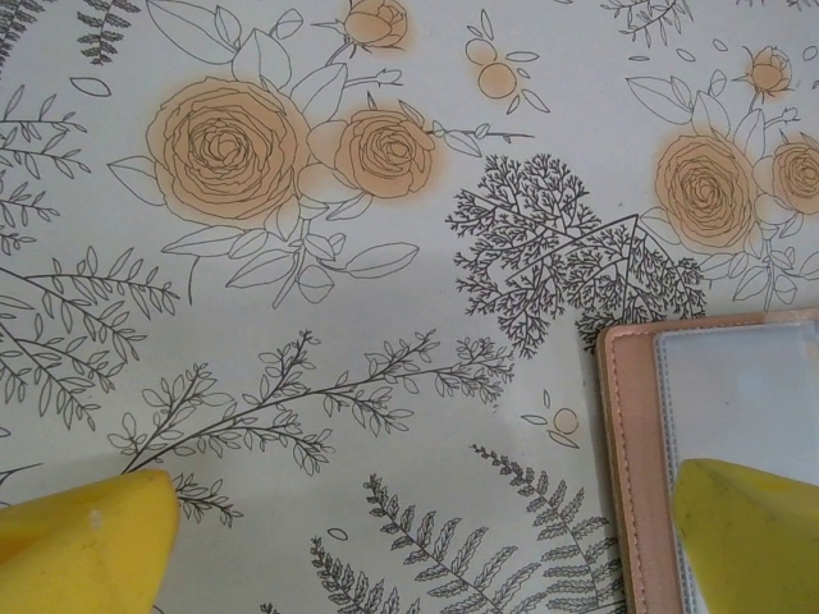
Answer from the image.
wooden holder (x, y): no wooden holder visible
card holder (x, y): 717,384
